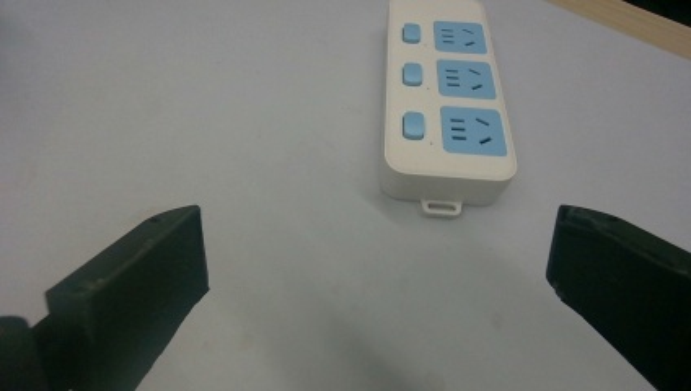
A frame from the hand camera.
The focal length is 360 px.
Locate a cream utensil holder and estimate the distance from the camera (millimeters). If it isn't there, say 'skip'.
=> skip
Find a power strip and give the pixel. If it isn't there, say 'skip'.
=> (444, 105)
